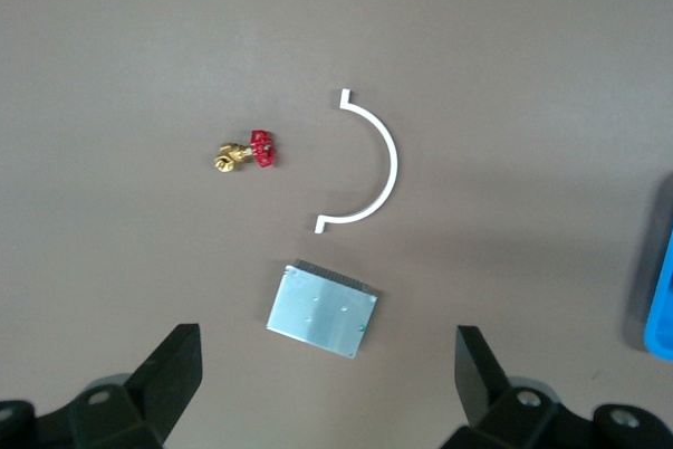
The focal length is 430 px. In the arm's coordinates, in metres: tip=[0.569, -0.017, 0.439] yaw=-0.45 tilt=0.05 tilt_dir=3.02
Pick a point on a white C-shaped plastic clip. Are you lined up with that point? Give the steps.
White C-shaped plastic clip: pixel (345, 105)
Where the gripper would land: (363, 196)
Error right in the image ≈ -0.022 m
Error up in the image ≈ 0.125 m
Image right, in the arm's axes = (cos(yaw), sin(yaw)) = (cos(-0.45), sin(-0.45)) = (0.900, -0.435)
Image up, in the arm's axes = (-sin(yaw), cos(yaw)) = (0.435, 0.900)
Move = error right · image right + error up · image up = -0.022 · (0.900, -0.435) + 0.125 · (0.435, 0.900) = (0.035, 0.122) m
Target = tip + move = (0.569, -0.017) + (0.035, 0.122) = (0.604, 0.105) m
Distance to move = √(0.035² + 0.122²) = 0.127 m
Lined up (within 0.02 m)? 0.127 ≥ 0.02, so no
